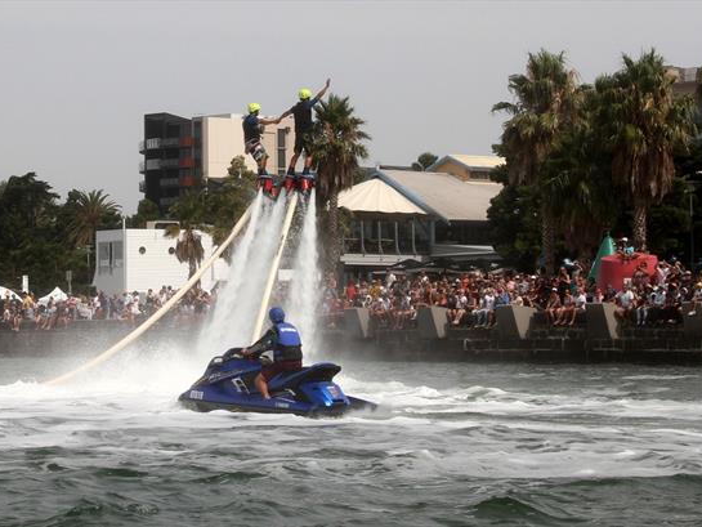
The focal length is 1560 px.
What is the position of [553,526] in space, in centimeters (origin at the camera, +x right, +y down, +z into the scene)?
(195, 253, 1503)

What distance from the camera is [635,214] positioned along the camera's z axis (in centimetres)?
5174

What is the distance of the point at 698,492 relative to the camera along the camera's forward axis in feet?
54.7

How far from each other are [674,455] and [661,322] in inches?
776

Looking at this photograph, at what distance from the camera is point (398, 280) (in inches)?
2377

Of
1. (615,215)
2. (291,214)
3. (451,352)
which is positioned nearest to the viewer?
(291,214)

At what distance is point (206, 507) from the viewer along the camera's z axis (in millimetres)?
16132

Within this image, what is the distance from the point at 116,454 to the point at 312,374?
493cm

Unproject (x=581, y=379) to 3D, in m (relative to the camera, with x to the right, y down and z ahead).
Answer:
(4.92, 2.47, 33.25)

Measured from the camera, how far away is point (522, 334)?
41244mm

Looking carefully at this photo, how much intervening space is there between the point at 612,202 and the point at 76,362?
20.5m

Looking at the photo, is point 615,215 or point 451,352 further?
point 615,215

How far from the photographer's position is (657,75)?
166 feet

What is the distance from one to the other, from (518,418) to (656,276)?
56.4ft

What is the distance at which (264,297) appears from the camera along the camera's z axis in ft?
115

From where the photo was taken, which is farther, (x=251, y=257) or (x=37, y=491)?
(x=251, y=257)

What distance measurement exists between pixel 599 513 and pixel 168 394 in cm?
1502

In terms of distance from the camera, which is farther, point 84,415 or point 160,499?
point 84,415

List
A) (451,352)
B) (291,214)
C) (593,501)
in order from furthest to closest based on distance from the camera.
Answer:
(451,352), (291,214), (593,501)

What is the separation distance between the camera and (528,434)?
21.5m

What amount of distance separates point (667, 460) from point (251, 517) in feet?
19.0

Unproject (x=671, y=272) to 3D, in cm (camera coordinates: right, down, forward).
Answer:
(806, 23, 3921)

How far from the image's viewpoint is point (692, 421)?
74.6 ft
